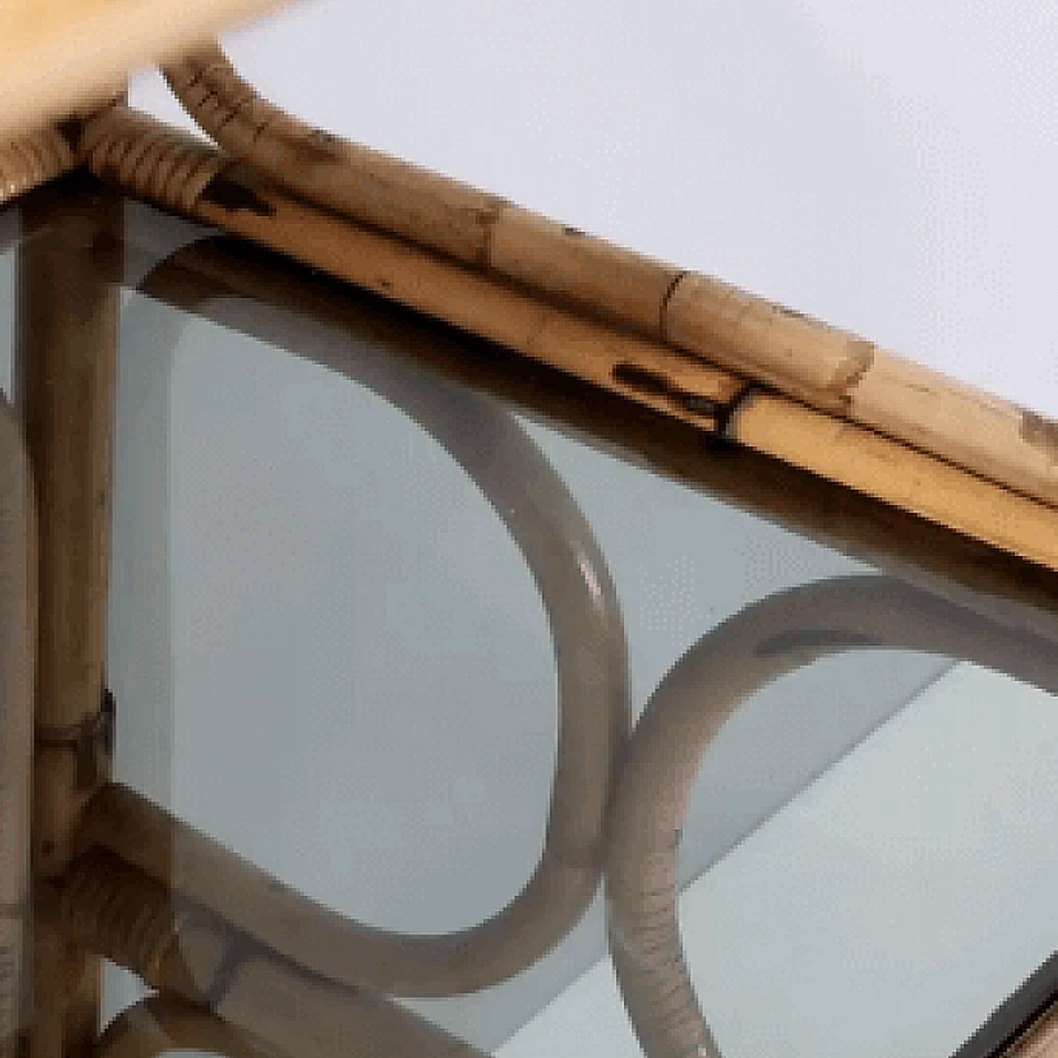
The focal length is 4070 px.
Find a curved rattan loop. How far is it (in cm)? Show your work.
Location: (575, 743)
Endpoints: (343, 980), (553, 470)
Size in pixels = sqrt((553 - 343)**2 + (980 - 470)**2) = 552 px
Real size ~ 14.1 cm
Distance = focal length * real size / size in pixels = 4070 * 14.1 / 552 = 104.0 cm
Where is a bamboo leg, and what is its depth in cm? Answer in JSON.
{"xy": [56, 961], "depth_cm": 98.5}
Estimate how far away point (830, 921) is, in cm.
101.8
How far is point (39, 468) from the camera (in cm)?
109.8
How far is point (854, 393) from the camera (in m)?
1.088
